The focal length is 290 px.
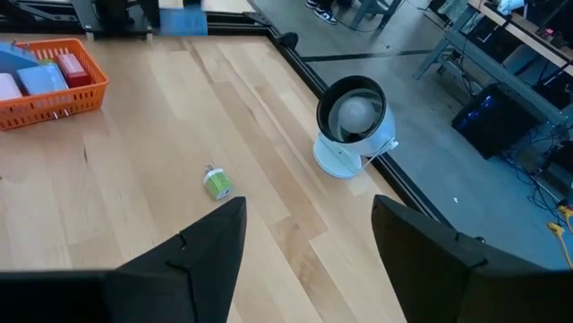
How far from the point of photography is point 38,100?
1.235 ft

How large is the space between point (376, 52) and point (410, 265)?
3.493 m

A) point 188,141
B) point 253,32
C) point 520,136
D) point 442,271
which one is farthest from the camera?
point 520,136

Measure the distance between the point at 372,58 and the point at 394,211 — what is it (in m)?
3.284

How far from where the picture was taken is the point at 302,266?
0.416 meters

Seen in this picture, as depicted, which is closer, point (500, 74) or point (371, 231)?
point (371, 231)

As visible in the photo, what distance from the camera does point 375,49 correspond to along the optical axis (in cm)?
323.4

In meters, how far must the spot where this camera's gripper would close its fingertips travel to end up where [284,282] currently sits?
0.321

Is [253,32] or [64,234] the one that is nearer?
[64,234]

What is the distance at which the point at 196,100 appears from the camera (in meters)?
0.548

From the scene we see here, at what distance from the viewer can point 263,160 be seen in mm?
516

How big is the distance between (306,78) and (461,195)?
1.947 m

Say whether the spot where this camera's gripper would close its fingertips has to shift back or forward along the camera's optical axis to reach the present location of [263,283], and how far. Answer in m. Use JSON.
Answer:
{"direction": "forward", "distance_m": 0.274}

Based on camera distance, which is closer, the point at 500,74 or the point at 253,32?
the point at 253,32

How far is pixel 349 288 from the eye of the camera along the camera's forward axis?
1.379 ft

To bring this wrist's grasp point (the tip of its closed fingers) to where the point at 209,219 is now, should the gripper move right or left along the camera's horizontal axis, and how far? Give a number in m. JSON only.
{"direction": "left", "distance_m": 0.032}

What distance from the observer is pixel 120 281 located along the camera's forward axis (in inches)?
1.51

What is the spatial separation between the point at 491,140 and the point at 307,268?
2.807 metres

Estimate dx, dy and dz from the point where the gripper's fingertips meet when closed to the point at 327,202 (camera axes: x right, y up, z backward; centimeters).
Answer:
(6.3, -5.6, -39.7)

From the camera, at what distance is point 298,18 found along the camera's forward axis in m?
3.046

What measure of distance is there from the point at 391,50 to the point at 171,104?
3417mm

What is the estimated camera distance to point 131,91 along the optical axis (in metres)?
0.505

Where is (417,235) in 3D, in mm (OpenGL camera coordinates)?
(35, -20, -76)

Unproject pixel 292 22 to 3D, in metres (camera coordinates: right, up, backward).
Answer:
(0.072, 1.364, -2.911)

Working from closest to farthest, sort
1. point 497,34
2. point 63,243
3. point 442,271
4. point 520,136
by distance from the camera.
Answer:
1. point 442,271
2. point 63,243
3. point 520,136
4. point 497,34

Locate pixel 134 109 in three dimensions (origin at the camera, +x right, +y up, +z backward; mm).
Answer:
(-252, 84, -485)

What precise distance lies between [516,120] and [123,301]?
3076mm
